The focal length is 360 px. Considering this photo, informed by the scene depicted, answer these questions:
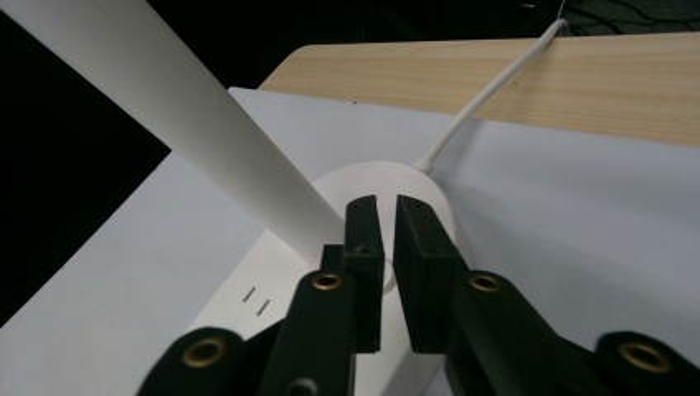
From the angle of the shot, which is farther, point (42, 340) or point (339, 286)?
point (42, 340)

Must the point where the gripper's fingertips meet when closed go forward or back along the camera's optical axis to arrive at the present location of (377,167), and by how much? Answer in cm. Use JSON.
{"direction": "forward", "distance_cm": 6.3}

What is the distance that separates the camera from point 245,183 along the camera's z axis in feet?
0.354

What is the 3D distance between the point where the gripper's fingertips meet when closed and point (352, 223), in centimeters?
2.8

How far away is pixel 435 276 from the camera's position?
0.072m

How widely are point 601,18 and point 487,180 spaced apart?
1.518 m

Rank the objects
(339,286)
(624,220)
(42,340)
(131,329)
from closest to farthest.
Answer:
(339,286) → (624,220) → (131,329) → (42,340)

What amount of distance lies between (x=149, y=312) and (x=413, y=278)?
235 mm

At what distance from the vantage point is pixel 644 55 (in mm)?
199

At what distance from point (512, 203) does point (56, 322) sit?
36.2cm

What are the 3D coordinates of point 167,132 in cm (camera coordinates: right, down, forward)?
(-4.7, -1.7, 9.2)

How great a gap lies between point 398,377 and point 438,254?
6.7 centimetres

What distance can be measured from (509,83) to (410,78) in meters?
0.085

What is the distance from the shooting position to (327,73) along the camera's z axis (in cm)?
37.3

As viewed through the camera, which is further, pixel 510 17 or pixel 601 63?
pixel 510 17

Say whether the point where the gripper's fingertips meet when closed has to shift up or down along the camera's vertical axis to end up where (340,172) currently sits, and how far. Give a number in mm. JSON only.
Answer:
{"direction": "up", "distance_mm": 20}

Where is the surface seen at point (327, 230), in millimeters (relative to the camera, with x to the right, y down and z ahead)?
(-8, 12, 134)

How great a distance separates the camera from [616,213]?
0.455ft

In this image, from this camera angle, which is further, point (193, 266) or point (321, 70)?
point (321, 70)

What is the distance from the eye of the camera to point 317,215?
0.423ft

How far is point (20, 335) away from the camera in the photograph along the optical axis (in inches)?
12.44

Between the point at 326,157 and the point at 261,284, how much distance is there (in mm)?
113

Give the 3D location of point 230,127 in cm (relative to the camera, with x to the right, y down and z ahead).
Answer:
(-3.2, -1.9, 9.7)

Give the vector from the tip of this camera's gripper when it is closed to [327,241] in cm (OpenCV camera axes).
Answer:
(-1.7, 0.9, 1.9)

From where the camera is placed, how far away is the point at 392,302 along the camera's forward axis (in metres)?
0.113

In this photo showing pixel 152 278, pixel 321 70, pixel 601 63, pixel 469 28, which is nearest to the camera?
pixel 601 63

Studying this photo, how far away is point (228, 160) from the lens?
10.1 cm
